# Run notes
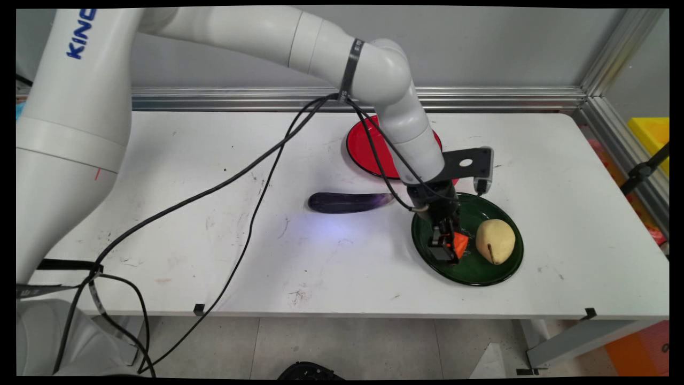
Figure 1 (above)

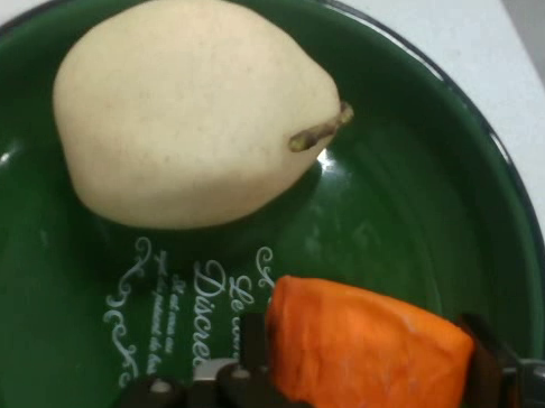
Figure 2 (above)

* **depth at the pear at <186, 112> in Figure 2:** 20.0 centimetres
